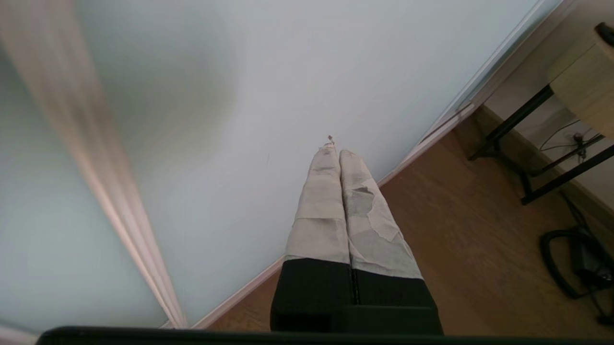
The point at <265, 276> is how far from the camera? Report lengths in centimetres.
88.5 centimetres
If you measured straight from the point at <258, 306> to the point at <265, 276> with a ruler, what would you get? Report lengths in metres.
0.083 metres
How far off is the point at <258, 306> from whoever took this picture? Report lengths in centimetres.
85.6 centimetres
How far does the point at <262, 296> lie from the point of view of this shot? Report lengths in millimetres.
875 millimetres
